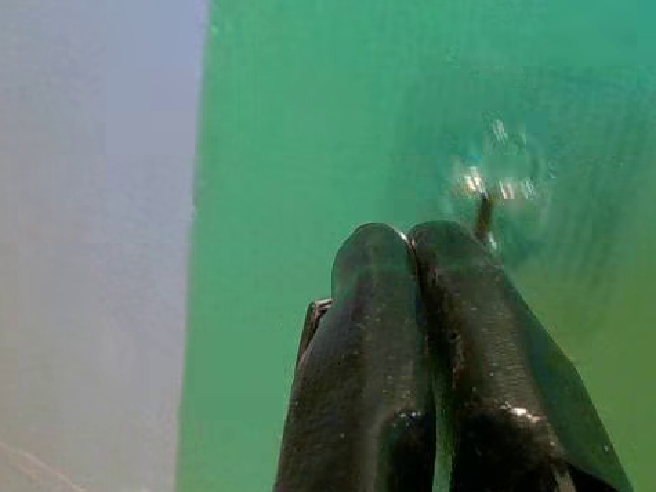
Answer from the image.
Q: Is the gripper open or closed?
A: The gripper looks closed or very nearly closed, with its two dark fingertips close together.
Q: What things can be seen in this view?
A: In view are two dark gripper fingers, a green surface, a pale grey-lavender area and a small clear, shiny object with a dark stem-like part.
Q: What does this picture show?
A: A gripper's two dark fingers point toward a small, clear, shiny object in front of a green surface, with a pale greyish area on the left.
Q: Which has more distance from the camera: the green panel at pixel column 344, row 97 or the point at column 69, row 259? Tell me briefly.
A: The point at column 69, row 259 lies farther out.
